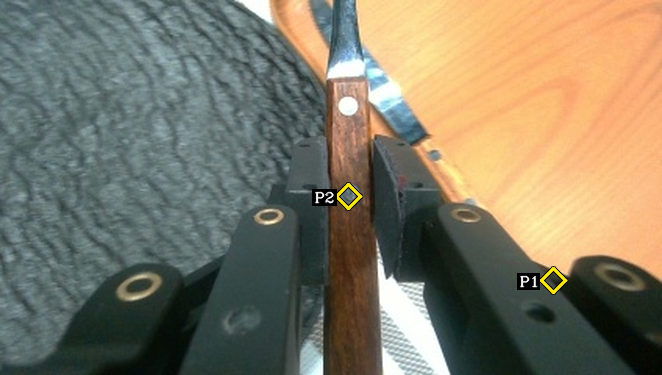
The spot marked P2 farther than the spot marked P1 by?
The depth gap between the spot marked P1 and the farther spot marked P2 is 4 centimeters.

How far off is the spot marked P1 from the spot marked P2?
Measured point to point, the spot marked P2 and the spot marked P1 are 6 centimeters apart.

